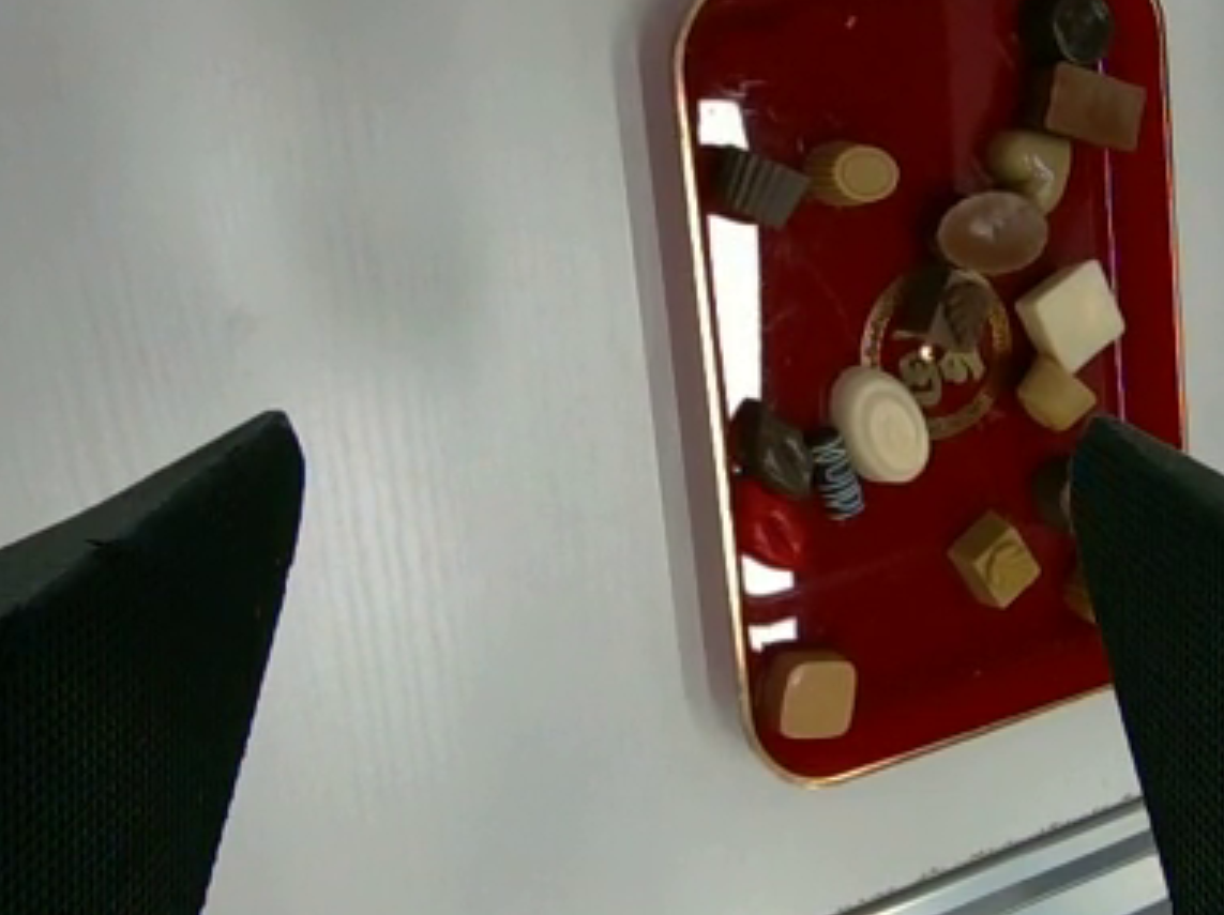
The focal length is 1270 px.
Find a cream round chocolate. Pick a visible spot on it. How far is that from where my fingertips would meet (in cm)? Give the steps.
Where the fingertips would meet: at (684, 451), depth ≈ 14.9 cm
Cream round chocolate: at (878, 415), depth ≈ 37.5 cm
Ahead = object depth - fingertip depth = 37.5 - 14.9 = 22.6 cm
Right of the fingertips ≈ 5.3 cm
Down from the fingertips ≈ 1.7 cm
Distance = sqrt(ahead^2 + right^2 + down^2) = sqrt(22.6^2 + 5.3^2 + 1.7^2) = 23.3 cm
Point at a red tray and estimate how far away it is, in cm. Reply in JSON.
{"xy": [885, 49], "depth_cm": 37.6}
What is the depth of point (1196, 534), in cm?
11.4
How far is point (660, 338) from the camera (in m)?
0.36
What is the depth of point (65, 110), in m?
0.29
